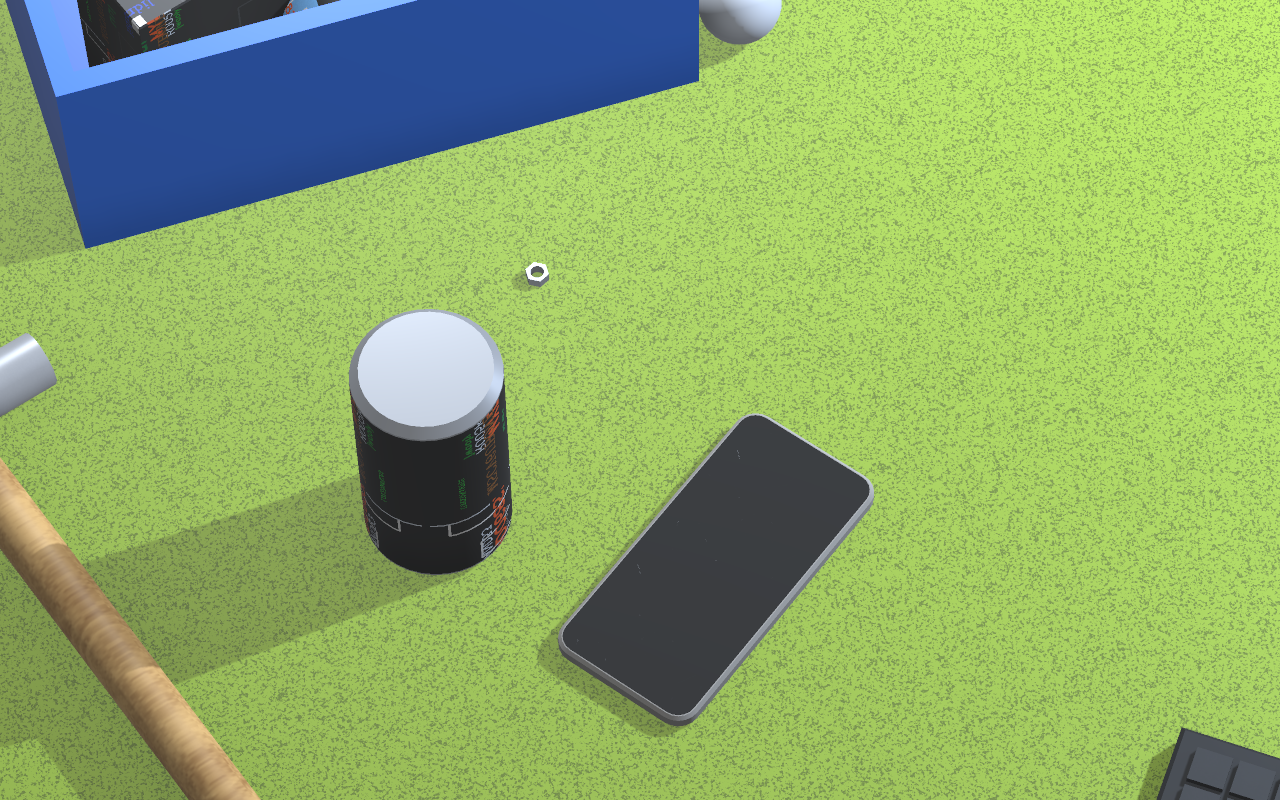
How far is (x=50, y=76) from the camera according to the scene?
205.5cm

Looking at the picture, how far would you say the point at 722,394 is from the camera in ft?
6.91

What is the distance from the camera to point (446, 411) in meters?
1.96

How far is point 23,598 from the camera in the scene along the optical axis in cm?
205.2

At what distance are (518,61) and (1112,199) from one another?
28.4 centimetres

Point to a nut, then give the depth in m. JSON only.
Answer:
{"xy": [534, 269], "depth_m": 2.139}

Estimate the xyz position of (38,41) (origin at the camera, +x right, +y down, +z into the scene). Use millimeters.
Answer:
(-268, -160, 2065)

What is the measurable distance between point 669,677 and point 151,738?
22.5cm

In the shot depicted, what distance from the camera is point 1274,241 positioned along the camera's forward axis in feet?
7.04

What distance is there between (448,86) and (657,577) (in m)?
0.26

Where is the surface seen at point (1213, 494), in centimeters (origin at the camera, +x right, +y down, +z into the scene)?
(25.6, 4.2, 207.5)

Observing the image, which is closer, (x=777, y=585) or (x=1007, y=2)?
(x=777, y=585)

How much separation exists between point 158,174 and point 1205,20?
1.657 ft

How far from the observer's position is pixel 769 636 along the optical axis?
2038 mm

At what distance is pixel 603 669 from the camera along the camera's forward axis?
6.630 ft

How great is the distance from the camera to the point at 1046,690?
6.637ft

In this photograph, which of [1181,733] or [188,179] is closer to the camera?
[1181,733]
